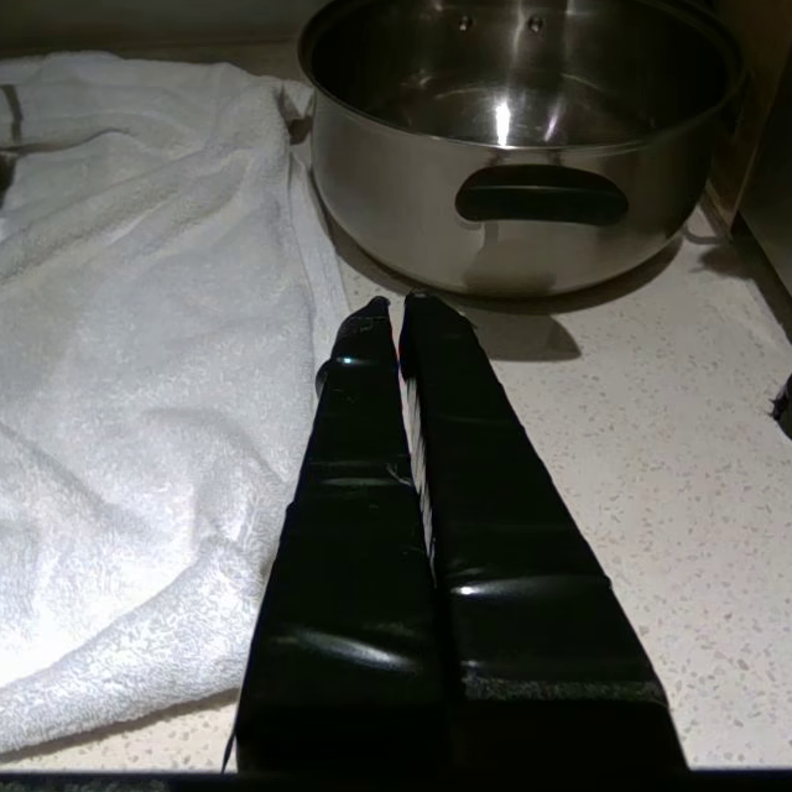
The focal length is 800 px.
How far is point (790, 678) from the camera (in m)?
0.316
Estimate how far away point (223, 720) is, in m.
0.304
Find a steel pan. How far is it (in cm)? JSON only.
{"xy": [520, 118], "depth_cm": 55.9}
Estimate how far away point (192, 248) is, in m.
0.511
